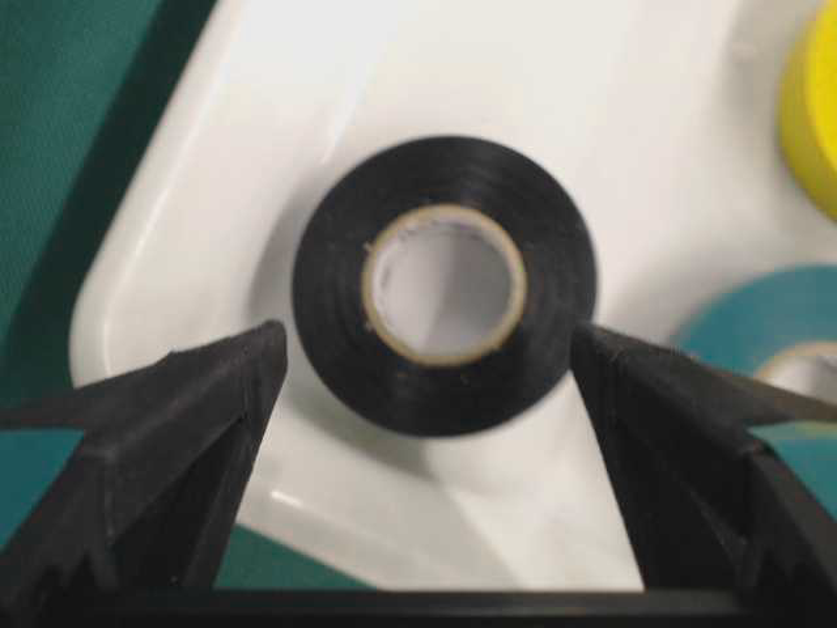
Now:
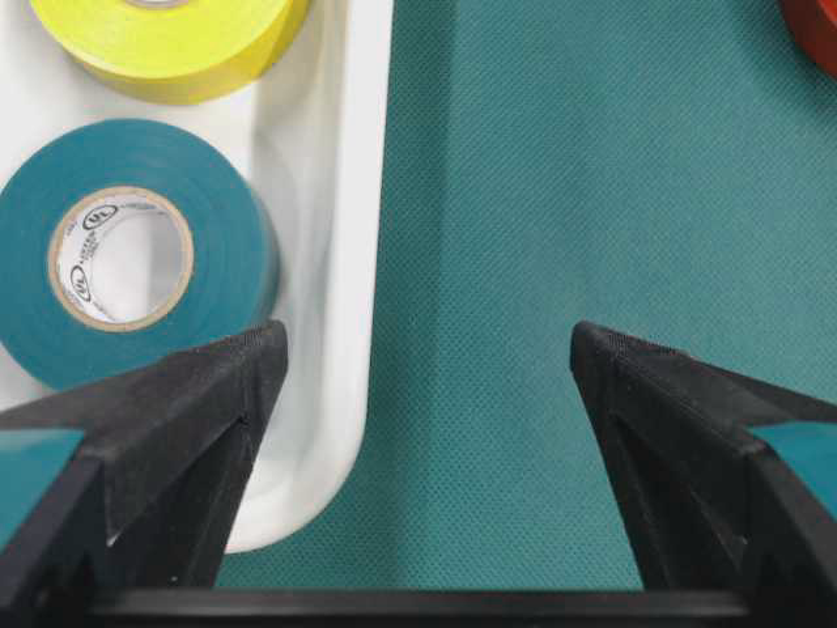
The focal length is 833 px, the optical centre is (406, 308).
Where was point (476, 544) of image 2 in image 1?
out of view
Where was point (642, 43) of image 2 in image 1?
out of view
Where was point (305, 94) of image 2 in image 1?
out of view
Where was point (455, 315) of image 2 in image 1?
out of view
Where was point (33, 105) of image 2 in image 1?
[730, 190]
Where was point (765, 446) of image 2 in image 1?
on the gripper
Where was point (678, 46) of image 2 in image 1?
out of view
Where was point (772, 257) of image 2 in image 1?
out of view
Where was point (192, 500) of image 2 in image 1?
on the gripper
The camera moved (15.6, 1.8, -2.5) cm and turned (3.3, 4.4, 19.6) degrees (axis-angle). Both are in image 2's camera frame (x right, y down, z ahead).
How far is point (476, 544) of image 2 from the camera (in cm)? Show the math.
In image 1: out of view, so can't triangulate
Estimated depth ≈ 21.2 cm
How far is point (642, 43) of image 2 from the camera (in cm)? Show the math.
In image 1: out of view, so can't triangulate
Estimated depth ≈ 22.9 cm
